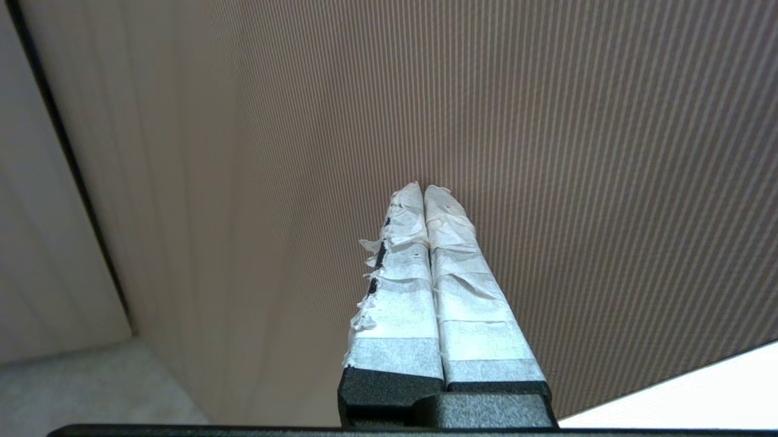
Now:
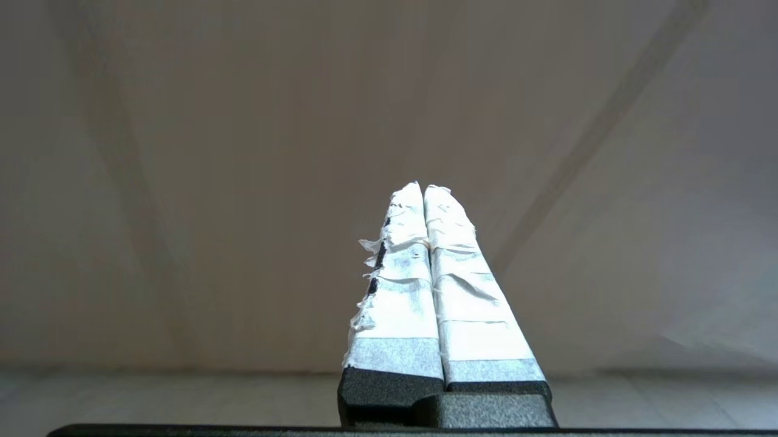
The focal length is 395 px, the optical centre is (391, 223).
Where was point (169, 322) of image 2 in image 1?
[98, 302]
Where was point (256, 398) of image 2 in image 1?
[201, 357]
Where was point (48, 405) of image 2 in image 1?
out of view
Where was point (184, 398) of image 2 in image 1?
[126, 375]
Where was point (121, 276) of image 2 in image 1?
[41, 262]
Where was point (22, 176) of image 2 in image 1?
out of view
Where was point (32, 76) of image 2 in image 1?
out of view
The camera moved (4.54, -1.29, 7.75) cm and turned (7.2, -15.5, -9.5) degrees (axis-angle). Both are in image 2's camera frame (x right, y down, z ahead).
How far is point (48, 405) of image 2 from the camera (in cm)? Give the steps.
Match in image 1: out of view, so can't triangulate
Estimated depth ≈ 64.4 cm
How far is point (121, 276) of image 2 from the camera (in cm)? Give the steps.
Match in image 1: (41, 262)
Lens distortion: small
Without the rotation = (41, 262) rotated by (-7.2, 15.5, 9.5) degrees = (190, 260)
Parallax in x = 190 - 121 = 69 px
Pixels from centre = 190 - 391 = -201 px
Depth = (focal length * move right - pixels from centre * move ahead) / parallax = (395 * 4.54 - (-201) * 7.75) / 69 = (1793.3 - (-1557.75)) / 69 = 3351.05 / 69 = 48.6 cm
